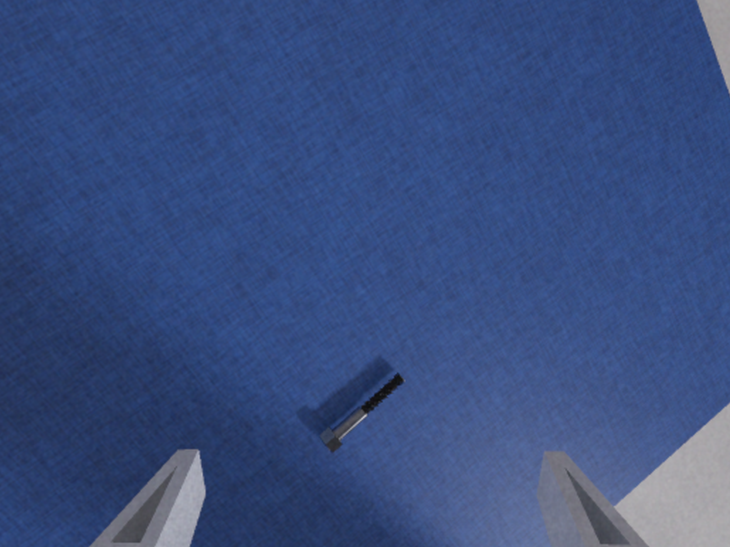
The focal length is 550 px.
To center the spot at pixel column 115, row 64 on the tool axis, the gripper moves 3.6 inches left and 2.8 inches up.
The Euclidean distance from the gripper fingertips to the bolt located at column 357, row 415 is 4.9 inches.
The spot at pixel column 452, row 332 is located 5.7 inches from the end effector's fingertips.
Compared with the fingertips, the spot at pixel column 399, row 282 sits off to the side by 0.5 inches right.
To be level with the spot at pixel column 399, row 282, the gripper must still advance 5.1 inches.
